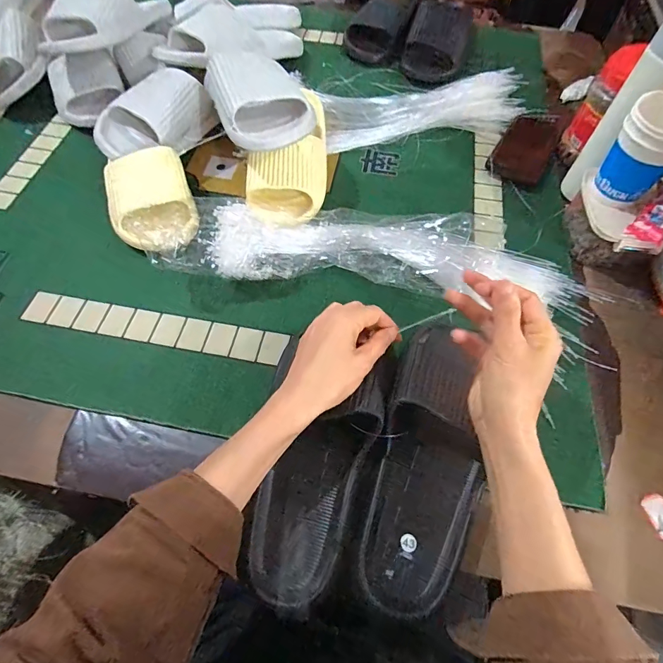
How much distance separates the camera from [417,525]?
0.348 meters

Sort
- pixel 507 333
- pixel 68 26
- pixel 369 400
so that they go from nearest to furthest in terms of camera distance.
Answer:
pixel 507 333 < pixel 369 400 < pixel 68 26

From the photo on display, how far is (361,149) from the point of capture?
613 millimetres

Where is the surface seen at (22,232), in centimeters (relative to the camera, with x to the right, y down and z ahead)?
(-45.3, -14.5, 58.0)

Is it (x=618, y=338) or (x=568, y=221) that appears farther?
(x=568, y=221)

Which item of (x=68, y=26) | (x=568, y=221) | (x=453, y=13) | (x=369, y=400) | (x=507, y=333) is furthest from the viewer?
(x=453, y=13)

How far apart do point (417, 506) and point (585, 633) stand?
0.454ft

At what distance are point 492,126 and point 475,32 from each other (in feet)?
1.045

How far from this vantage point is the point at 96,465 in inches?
14.86

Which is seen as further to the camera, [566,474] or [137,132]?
[137,132]

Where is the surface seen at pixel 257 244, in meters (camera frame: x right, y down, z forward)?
(-0.086, -0.102, 0.463)

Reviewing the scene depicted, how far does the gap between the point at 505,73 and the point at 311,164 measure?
413 millimetres

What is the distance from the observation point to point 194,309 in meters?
0.466

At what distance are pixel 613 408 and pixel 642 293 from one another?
172mm

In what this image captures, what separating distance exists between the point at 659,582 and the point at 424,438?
9.31 inches

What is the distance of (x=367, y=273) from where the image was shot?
0.481m

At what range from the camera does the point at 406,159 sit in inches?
23.94

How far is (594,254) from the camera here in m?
0.494

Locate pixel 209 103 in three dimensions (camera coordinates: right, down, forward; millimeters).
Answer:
(-173, -324, 563)

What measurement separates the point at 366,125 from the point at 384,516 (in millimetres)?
558

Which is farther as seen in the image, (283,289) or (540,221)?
(540,221)

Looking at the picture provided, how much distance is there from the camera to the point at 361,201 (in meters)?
0.570

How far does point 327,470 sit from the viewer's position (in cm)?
35.8
